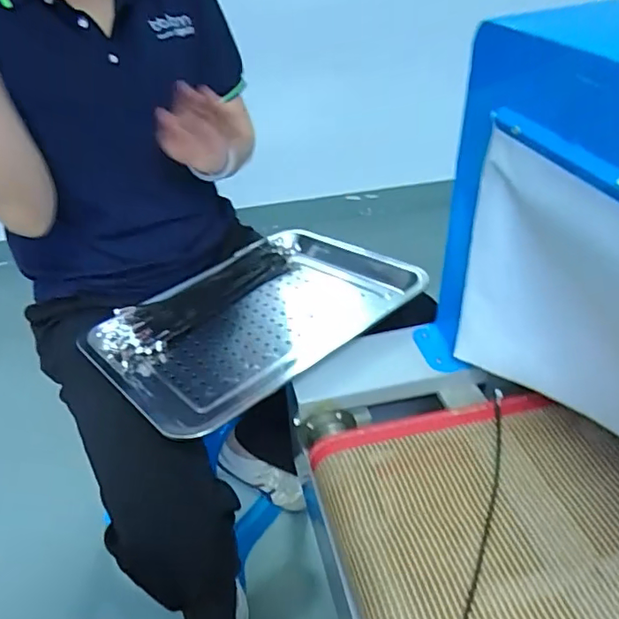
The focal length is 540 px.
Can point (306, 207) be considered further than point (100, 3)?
Yes

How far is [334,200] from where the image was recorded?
6.582 ft

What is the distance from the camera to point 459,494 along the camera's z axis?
49.0cm

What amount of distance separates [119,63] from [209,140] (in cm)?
18.5

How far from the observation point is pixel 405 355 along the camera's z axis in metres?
0.611

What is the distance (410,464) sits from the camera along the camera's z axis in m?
0.515

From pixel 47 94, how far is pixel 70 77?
0.128 ft

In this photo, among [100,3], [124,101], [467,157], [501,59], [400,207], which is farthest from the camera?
[400,207]

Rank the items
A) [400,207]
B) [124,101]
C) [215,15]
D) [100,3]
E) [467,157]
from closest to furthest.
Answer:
1. [467,157]
2. [124,101]
3. [215,15]
4. [100,3]
5. [400,207]

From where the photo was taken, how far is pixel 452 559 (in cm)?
44.5

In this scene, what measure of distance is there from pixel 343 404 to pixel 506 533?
0.194 metres

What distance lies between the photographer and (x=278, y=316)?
2.301 feet

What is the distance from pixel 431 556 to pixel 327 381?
202mm

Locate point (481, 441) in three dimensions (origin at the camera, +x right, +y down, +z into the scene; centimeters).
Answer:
(16.3, 12.7, 53.3)

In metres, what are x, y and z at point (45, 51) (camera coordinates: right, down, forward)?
(-0.344, -0.335, 0.674)

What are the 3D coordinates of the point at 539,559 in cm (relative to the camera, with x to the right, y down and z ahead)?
(18.2, 20.0, 44.6)

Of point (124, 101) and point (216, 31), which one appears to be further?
point (216, 31)

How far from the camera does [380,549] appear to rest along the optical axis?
0.456m

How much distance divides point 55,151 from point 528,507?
673mm

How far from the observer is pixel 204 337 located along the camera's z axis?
67.4cm

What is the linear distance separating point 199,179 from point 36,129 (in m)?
0.230

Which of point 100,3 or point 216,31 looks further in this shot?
point 100,3

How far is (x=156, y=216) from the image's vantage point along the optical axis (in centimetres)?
75.9
